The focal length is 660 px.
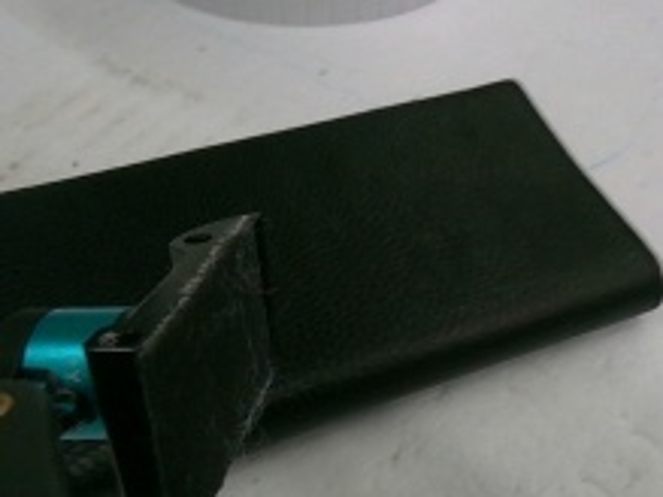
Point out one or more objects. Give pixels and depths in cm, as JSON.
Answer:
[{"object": "black case", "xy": [382, 259], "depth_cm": 17.4}]

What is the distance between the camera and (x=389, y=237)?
0.587ft

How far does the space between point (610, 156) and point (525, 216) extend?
0.06m

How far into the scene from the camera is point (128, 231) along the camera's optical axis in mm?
187

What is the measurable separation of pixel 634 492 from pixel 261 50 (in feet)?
0.69

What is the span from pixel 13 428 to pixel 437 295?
0.11 metres

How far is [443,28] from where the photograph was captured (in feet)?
0.91

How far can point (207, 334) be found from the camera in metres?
0.09

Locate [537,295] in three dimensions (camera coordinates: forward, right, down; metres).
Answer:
(0.162, 0.052, 0.012)

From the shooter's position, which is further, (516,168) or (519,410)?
(516,168)

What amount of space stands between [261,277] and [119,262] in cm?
7.7

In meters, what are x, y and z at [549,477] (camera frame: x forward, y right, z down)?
(0.149, 0.052, 0.055)

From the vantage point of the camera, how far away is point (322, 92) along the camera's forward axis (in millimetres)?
252

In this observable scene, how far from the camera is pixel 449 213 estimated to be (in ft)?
0.60

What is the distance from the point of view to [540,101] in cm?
24.1

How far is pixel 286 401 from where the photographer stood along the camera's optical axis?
151mm

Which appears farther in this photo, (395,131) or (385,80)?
(385,80)
